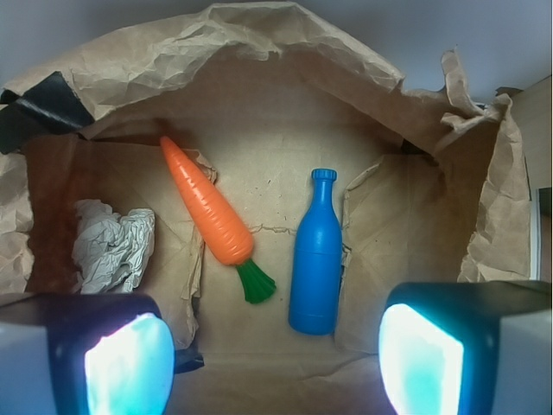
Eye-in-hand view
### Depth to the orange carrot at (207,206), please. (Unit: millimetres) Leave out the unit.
183

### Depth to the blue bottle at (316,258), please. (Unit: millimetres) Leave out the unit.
185

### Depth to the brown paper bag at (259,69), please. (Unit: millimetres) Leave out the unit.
174

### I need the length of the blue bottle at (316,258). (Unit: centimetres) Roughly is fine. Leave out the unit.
11

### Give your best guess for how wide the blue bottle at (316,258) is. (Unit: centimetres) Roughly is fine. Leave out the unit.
3

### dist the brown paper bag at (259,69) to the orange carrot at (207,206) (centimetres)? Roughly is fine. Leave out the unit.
9

